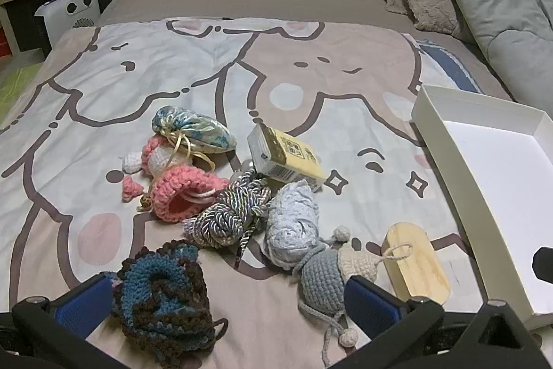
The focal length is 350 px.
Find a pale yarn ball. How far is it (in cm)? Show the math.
Position in the image: (293, 225)
Opposite edges: (265, 229), (318, 220)
Apparent size = √((318 − 265)² + (229 − 220)²) = 54 px
Physical size ≈ 4.5 cm
Distance from the camera = focal length × physical size ÷ apparent size = 350 × 4.5 ÷ 54 = 29.2 cm
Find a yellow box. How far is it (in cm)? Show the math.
Position in the image: (286, 154)
Opposite edges: (246, 140), (326, 180)
Apparent size = √((326 − 246)² + (180 − 140)²) = 89 px
Physical size ≈ 8.8 cm
Distance from the camera = focal length × physical size ÷ apparent size = 350 × 8.8 ÷ 89 = 34.6 cm
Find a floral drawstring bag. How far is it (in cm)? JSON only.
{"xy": [191, 130], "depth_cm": 32.3}
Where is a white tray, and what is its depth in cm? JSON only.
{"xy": [460, 154], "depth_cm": 29.9}
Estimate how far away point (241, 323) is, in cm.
25.8
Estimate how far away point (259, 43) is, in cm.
55.9
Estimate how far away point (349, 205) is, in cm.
33.9
